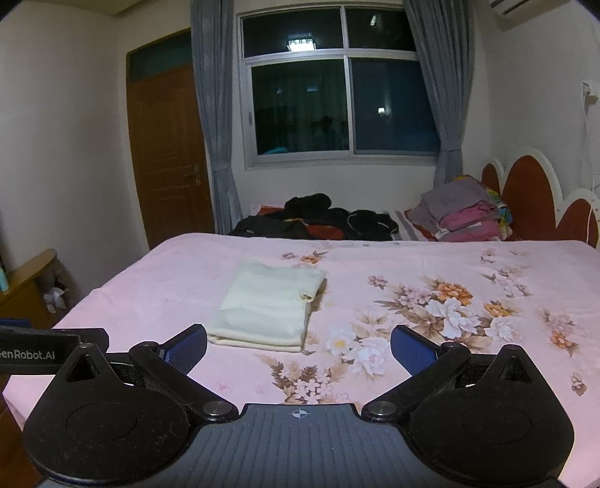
**Please determine how far apart the spot at (288, 246) and the brown door near (165, 150) are. Use m. Number only.**
2.06

**the camera and the brown door near (165, 150) less than 1 meter apart?**
no

**Camera distance of the pink floral bed near (431, 263) in m? Number only.**
0.74

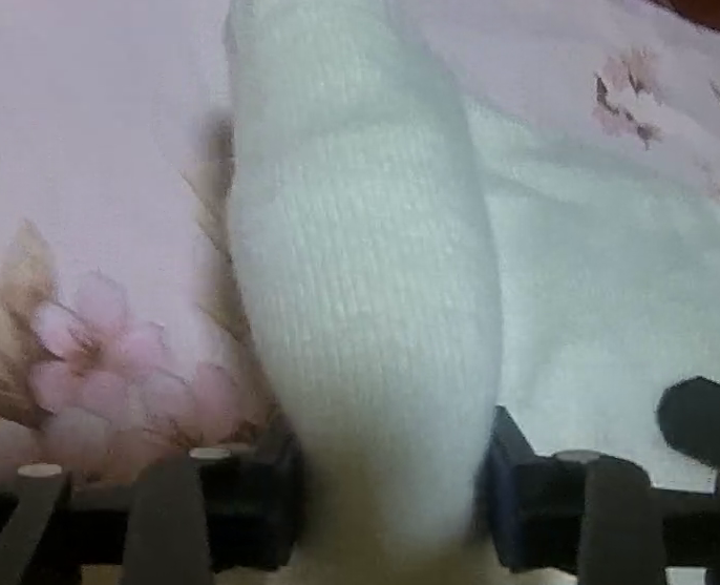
**Please determine how far apart the spot at (144, 332) and the spot at (241, 405) are. Use m. Number only.**
0.03

**the camera and the spot at (526, 79) less than 0.8 meters apart?**
yes

**Camera distance of the spot at (144, 332) in m? Number only.**
0.21

